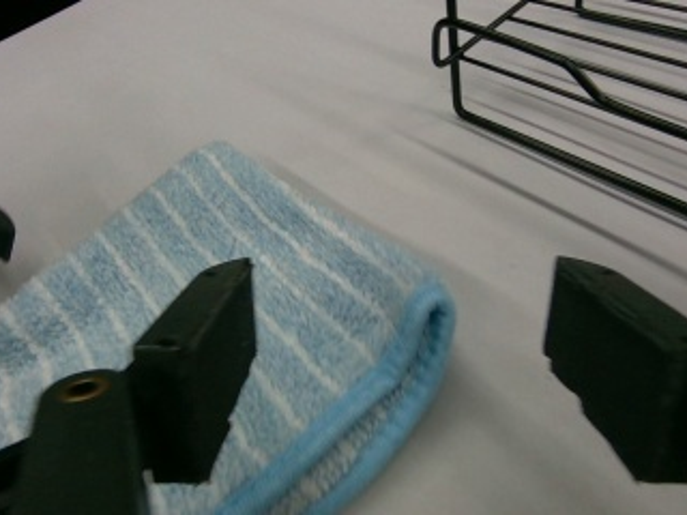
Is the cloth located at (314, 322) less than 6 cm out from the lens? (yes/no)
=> no
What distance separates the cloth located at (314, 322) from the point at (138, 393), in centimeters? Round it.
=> 9 cm
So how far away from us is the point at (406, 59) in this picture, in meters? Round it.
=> 0.27 m
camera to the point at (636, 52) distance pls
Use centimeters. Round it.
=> 23 cm
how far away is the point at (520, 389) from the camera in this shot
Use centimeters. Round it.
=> 15 cm
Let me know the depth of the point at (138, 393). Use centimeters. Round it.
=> 7 cm
